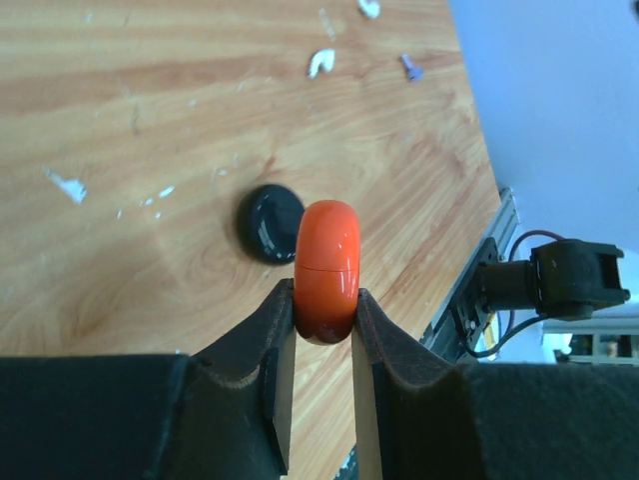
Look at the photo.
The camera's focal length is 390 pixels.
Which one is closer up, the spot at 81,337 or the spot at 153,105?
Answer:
the spot at 81,337
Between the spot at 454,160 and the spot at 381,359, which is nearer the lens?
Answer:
the spot at 381,359
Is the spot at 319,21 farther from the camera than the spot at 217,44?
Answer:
yes
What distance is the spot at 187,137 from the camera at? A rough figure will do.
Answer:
8 inches
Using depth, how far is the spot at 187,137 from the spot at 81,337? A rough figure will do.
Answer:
4 inches
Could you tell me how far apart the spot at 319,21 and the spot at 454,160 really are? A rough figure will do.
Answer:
11 inches
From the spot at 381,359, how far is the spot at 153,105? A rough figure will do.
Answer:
7 inches
